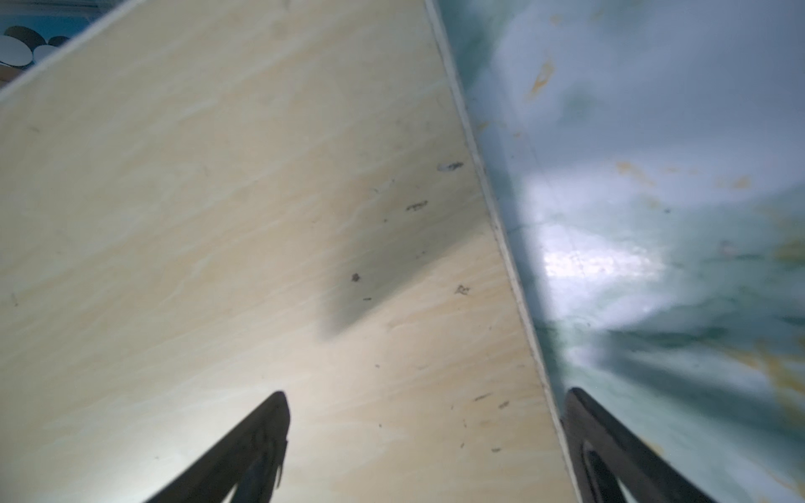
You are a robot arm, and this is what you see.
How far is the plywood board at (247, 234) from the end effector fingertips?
9.7 centimetres

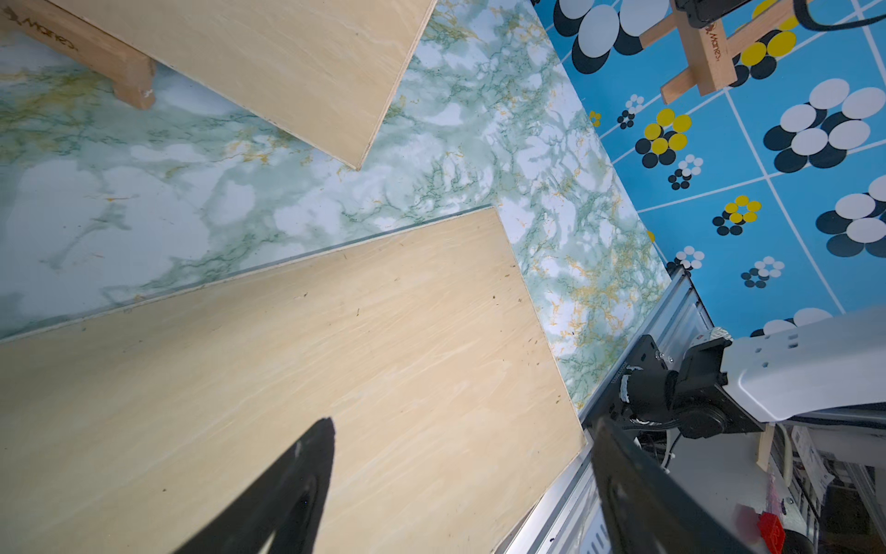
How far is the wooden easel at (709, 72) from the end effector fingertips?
39.2 centimetres

